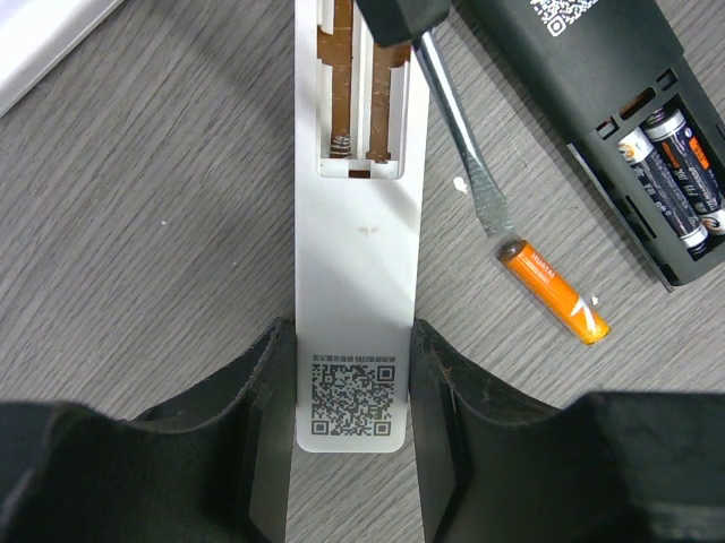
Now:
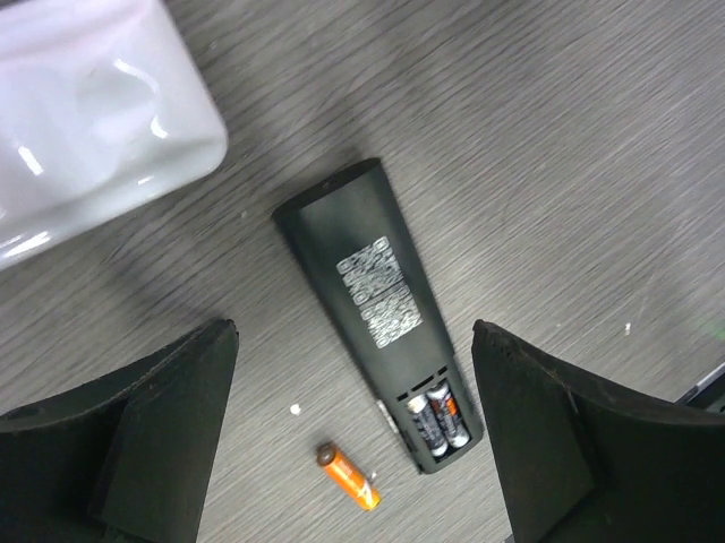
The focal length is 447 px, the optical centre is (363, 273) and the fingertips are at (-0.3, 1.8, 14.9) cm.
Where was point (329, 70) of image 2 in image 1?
out of view
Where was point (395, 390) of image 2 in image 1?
[594, 115]
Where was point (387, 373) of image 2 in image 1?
[575, 83]
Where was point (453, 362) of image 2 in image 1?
[684, 67]
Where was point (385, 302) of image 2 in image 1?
out of view
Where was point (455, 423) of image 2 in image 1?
[713, 185]
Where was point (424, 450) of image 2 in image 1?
[668, 236]
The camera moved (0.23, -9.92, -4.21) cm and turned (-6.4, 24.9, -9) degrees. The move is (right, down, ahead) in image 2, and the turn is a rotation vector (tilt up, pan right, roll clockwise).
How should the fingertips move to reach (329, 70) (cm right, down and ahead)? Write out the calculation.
Match in image 1: out of view, so can't triangulate
Depth ≈ 13.5 cm
Right of the camera = (x − centre x) × depth ÷ focal length = (329 − 363) × 13.5 ÷ 447 = -1.0 cm
Down from the camera = (y − centre y) × depth ÷ focal length = (70 − 273) × 13.5 ÷ 447 = -6.1 cm
From the fingertips = (right, down, depth) − fingertips = (-1.0, -6.1, 13.5) − (-0.3, 1.8, 14.9) = (-0.7, -7.9, -1.4) cm
Between the fingers? no
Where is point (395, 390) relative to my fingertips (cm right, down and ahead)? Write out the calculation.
Match in image 1: (594, 115)
Lens distortion: small
Without the rotation = (594, 115) rotated by (6.4, -24.9, 9) degrees = (410, 101)
Disparity in y = 101 − 390 = -289 px
Pixels from centre = 101 − 273 = -172 px
Depth = (focal length × move down − pixels from centre × move ahead) ÷ disparity = (447 × (-9.92) − (-172) × (-4.21)) ÷ (-289) = (-4434.24 − 724.12) ÷ (-289) = -5158.36 ÷ (-289) = 17.8 cm
Right of the camera = (x − centre x) × depth ÷ focal length = (395 − 363) × 17.8 ÷ 447 = 1.3 cm
Down from the camera = (y − centre y) × depth ÷ focal length = (390 − 273) × 17.8 ÷ 447 = 4.7 cm
From the fingertips = (right, down, depth) − fingertips = (1.3, 4.7, 17.8) − (-0.3, 1.8, 14.9) = (1.6, 2.9, 2.9) cm
Between the fingers? no
